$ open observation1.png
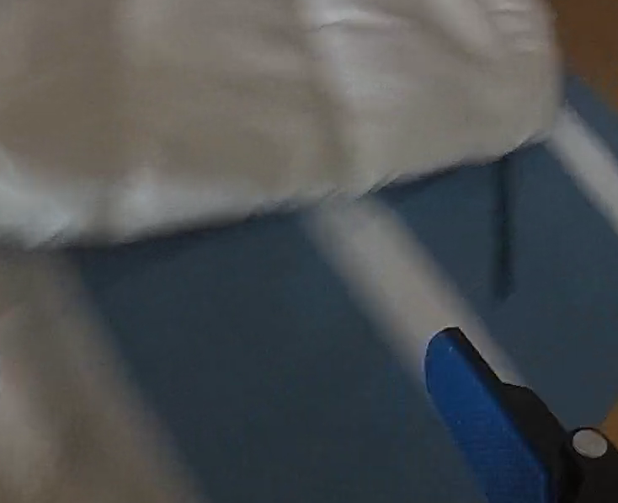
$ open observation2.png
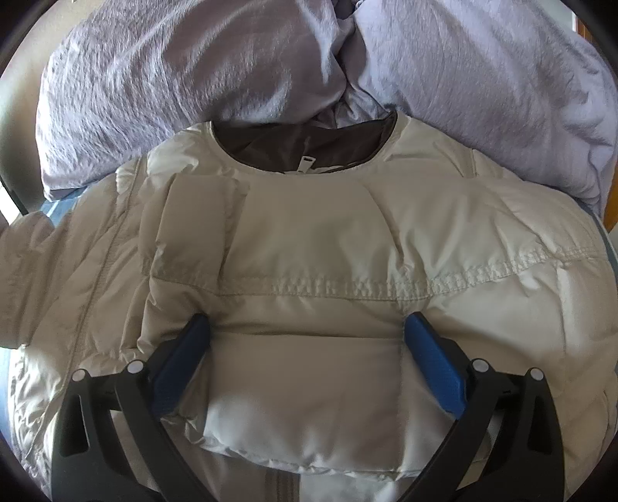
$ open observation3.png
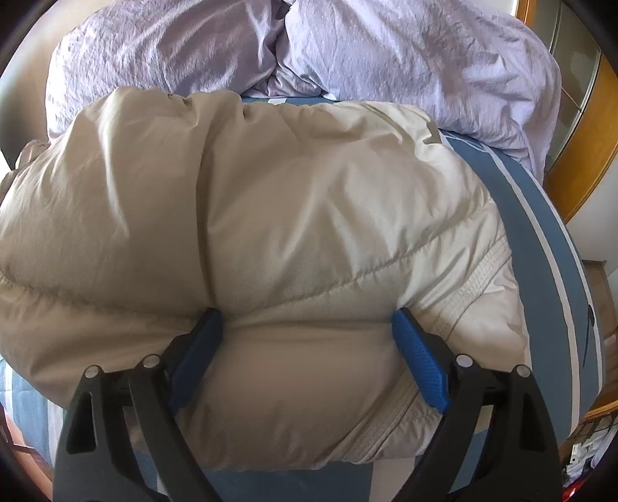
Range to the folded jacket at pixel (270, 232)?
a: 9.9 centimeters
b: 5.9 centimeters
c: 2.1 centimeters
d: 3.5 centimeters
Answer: a: 9.9 centimeters
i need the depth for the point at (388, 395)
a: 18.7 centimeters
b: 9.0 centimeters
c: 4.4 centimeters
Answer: b: 9.0 centimeters
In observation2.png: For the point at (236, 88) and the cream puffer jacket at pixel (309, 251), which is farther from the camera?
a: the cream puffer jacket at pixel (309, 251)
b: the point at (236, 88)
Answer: b: the point at (236, 88)
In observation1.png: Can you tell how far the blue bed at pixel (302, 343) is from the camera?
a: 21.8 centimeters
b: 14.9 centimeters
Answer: a: 21.8 centimeters
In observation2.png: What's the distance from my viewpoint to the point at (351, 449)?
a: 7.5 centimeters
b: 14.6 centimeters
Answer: a: 7.5 centimeters
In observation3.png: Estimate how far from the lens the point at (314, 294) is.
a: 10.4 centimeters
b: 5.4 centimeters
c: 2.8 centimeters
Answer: a: 10.4 centimeters
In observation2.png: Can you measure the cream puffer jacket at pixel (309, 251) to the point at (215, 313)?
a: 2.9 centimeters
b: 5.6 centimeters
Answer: b: 5.6 centimeters
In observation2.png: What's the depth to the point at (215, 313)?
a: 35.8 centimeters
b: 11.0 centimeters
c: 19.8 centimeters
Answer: b: 11.0 centimeters
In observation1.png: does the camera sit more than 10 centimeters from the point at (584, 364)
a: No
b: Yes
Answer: b: Yes
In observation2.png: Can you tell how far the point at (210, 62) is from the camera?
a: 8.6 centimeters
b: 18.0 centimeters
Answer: b: 18.0 centimeters
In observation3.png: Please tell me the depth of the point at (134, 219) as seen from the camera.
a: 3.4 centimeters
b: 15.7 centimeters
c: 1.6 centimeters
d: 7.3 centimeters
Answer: d: 7.3 centimeters
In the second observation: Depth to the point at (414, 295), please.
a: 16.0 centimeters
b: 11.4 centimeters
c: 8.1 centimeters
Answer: b: 11.4 centimeters
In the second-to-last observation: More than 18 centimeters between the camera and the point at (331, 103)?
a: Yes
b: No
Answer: a: Yes
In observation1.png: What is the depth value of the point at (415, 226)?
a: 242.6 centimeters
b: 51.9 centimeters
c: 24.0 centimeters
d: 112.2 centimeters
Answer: c: 24.0 centimeters
